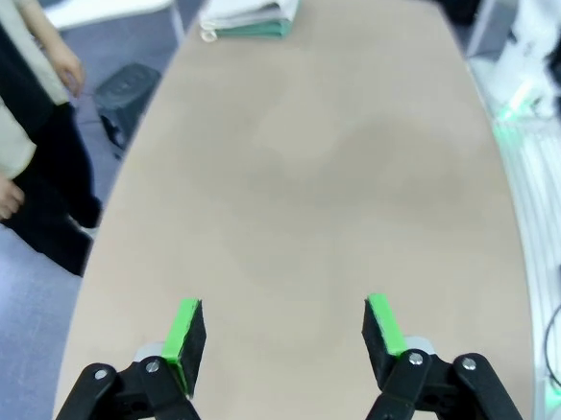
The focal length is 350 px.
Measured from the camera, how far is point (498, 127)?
703 mm

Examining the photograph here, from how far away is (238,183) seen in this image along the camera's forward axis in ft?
1.54

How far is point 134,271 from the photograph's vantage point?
16.13 inches

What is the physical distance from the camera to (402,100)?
54.8 centimetres

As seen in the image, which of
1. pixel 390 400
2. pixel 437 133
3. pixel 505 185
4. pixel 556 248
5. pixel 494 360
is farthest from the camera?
pixel 556 248

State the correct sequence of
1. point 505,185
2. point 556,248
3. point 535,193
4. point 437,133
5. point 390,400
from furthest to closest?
1. point 535,193
2. point 556,248
3. point 437,133
4. point 505,185
5. point 390,400

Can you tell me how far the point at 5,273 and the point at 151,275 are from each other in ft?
4.88

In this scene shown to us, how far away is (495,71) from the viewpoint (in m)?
0.72

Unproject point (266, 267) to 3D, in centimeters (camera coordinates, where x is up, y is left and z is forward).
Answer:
(-6.8, 1.7, 40.9)

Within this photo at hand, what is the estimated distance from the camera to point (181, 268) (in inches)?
16.16

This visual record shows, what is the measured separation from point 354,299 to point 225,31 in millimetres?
583

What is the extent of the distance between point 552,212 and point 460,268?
41.1 centimetres

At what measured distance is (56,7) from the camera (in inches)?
34.31

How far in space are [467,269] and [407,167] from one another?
0.555 ft

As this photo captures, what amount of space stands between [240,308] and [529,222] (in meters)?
0.59

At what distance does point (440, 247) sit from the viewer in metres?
0.41

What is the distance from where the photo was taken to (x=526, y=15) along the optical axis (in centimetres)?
54.8

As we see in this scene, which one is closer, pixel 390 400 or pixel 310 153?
pixel 390 400

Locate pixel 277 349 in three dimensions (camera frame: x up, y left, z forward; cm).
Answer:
(-15.3, 0.4, 36.1)

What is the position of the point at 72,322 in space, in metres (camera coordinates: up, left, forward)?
(-0.143, 0.267, 0.375)

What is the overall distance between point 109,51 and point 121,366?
8.057ft

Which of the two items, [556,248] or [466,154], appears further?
[556,248]

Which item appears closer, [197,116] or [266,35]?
[197,116]
